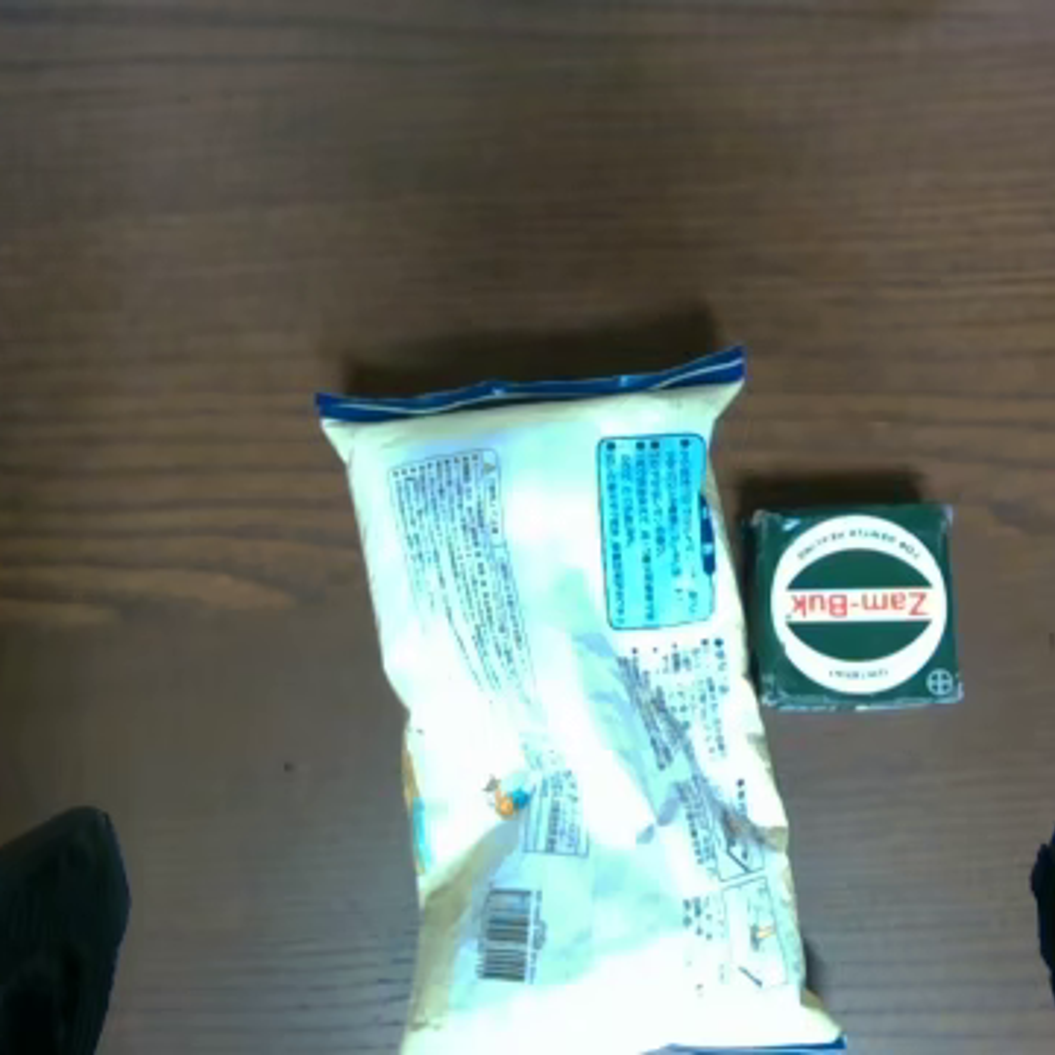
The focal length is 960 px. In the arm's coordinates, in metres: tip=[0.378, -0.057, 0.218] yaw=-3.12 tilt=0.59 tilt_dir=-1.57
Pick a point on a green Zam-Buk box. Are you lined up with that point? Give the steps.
Green Zam-Buk box: pixel (854, 590)
Where the gripper would land: (559, 729)
Error right in the picture ≈ 0.092 m
Error up in the picture ≈ 0.043 m
Picture right, in the arm's axes = (cos(yaw), sin(yaw)) = (cos(-3.12), sin(-3.12)) = (-1.000, -0.022)
Picture up, in the arm's axes = (-sin(yaw), cos(yaw)) = (0.022, -1.000)
Move = error right × picture right + error up × picture up = 0.092 × (-1.000, -0.022) + 0.043 × (0.022, -1.000) = (-0.091, -0.045) m
Goal = tip + move = (0.378, -0.057) + (-0.091, -0.045) = (0.287, -0.102) m
Length of the move = √((-0.091)² + (-0.045)²) = 0.102 m
Lined up (within 0.02 m)? 0.102 ≥ 0.02, so no
